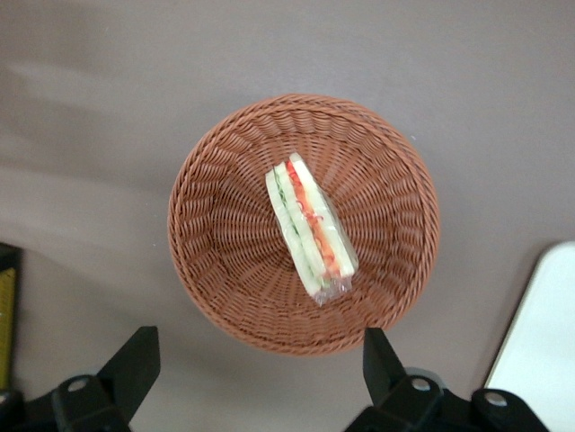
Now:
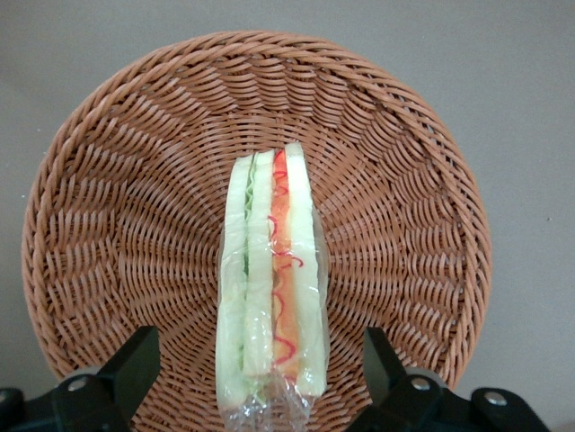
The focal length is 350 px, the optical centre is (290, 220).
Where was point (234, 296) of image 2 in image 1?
[296, 247]
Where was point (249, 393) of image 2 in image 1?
[321, 284]
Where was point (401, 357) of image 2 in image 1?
[405, 247]
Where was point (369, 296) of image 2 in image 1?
[374, 219]
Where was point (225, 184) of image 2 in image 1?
[264, 190]
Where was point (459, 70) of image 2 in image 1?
[374, 60]
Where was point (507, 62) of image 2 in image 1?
[402, 42]
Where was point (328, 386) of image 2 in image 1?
[372, 281]
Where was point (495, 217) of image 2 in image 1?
[434, 139]
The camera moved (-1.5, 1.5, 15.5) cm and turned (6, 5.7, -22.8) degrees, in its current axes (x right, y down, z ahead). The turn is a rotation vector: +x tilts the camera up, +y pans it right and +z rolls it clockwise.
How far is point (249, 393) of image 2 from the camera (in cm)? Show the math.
In image 1: (321, 284)
Lens distortion: small
With the camera's turn undone = (321, 284) rotated by (-6, -5.7, 22.8) degrees = (252, 322)
Disparity in y = 322 - 393 = -71 px
Pixels from centre = 322 - 220 = 102 px
Depth = (focal length * move down - pixels from centre * move ahead) / disparity = (350 * 1.5 - 102 * 15.5) / (-71) = (525 - 1581) / (-71) = -1056 / (-71) = 14.9 cm
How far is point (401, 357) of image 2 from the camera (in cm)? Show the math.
In image 1: (405, 247)
Lens distortion: small
With the camera's turn undone = (405, 247) rotated by (-6, -5.7, 22.8) degrees = (344, 318)
Disparity in x = 344 - 401 = -57 px
Pixels from centre = 344 - 290 = 54 px
Depth = (focal length * move right - pixels from centre * move ahead) / disparity = (350 * (-1.5) - 54 * 15.5) / (-57) = (-525 - 837) / (-57) = -1362 / (-57) = 23.9 cm
